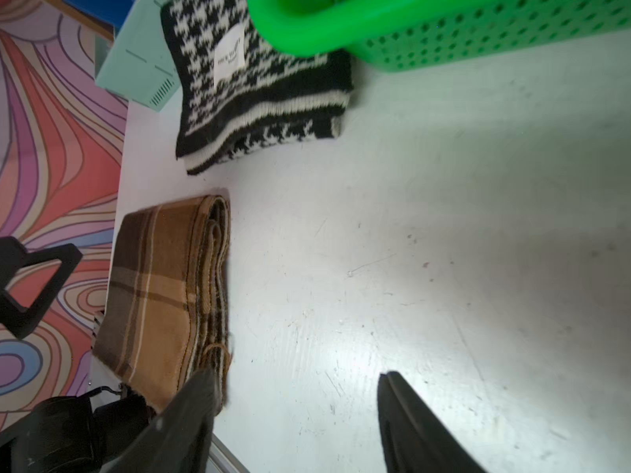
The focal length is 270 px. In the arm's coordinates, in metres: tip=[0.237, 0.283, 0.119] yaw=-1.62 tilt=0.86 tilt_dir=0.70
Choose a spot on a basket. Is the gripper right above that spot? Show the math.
Basket: pixel (510, 28)
Going straight down, the gripper lands at: (404, 333)
Offset right in the image ≈ 0.069 m
Offset up in the image ≈ 0.153 m
Image right, in the arm's axes = (cos(yaw), sin(yaw)) = (cos(-1.62), sin(-1.62)) = (-0.049, -0.999)
Image up, in the arm's axes = (-sin(yaw), cos(yaw)) = (0.999, -0.049)
Move = offset right * image right + offset up * image up = 0.069 * (-0.049, -0.999) + 0.153 * (0.999, -0.049) = (0.149, -0.076) m
Target = tip + move = (0.237, 0.283) + (0.149, -0.076) = (0.386, 0.207) m
Distance to move = sqrt(0.149^2 + (-0.076)^2) = 0.167 m
Lined up (within 0.02 m)? 0.167 >= 0.02, so no
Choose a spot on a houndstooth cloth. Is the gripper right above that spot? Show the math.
Houndstooth cloth: pixel (281, 101)
Going straight down, the gripper lands at: (404, 333)
Offset right in the image ≈ -0.076 m
Offset up in the image ≈ 0.164 m
Image right, in the arm's axes = (cos(yaw), sin(yaw)) = (cos(-1.62), sin(-1.62)) = (-0.049, -0.999)
Image up, in the arm's axes = (-sin(yaw), cos(yaw)) = (0.999, -0.049)
Move = offset right * image right + offset up * image up = -0.076 * (-0.049, -0.999) + 0.164 * (0.999, -0.049) = (0.168, 0.068) m
Target = tip + move = (0.237, 0.283) + (0.168, 0.068) = (0.405, 0.351) m
Distance to move = sqrt(0.168^2 + 0.068^2) = 0.181 m
Lined up (within 0.02 m)? 0.181 >= 0.02, so no
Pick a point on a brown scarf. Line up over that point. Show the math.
Brown scarf: pixel (163, 332)
Going straight down, the gripper lands at: (404, 333)
Offset right in the image ≈ -0.273 m
Offset up in the image ≈ -0.030 m
Image right, in the arm's axes = (cos(yaw), sin(yaw)) = (cos(-1.62), sin(-1.62)) = (-0.049, -0.999)
Image up, in the arm's axes = (-sin(yaw), cos(yaw)) = (0.999, -0.049)
Move = offset right * image right + offset up * image up = -0.273 * (-0.049, -0.999) + (-0.030) * (0.999, -0.049) = (-0.017, 0.274) m
Target = tip + move = (0.237, 0.283) + (-0.017, 0.274) = (0.220, 0.557) m
Distance to move = sqrt((-0.017)^2 + 0.274^2) = 0.275 m
Lined up already (within 0.02 m)? 0.275 >= 0.02, so no
